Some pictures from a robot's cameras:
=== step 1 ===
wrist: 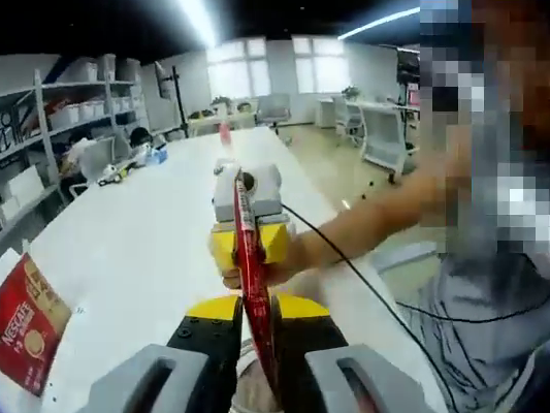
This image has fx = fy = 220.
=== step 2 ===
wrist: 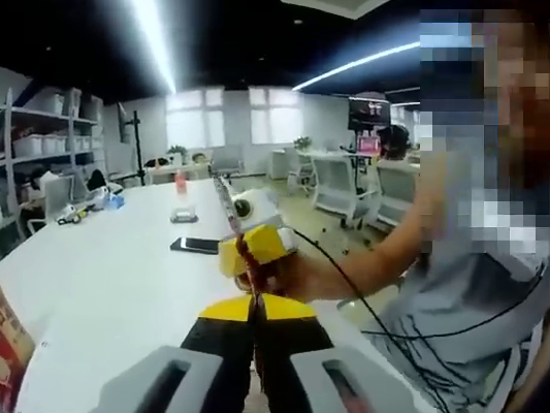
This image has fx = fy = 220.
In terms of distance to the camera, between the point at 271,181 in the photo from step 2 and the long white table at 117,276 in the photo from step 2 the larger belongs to the point at 271,181 in the photo from step 2.
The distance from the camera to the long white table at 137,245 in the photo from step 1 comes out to 480 millimetres.
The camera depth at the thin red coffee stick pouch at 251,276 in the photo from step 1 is 117 millimetres.
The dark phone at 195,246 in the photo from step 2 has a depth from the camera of 622 millimetres.
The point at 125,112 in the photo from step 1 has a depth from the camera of 2874 millimetres.
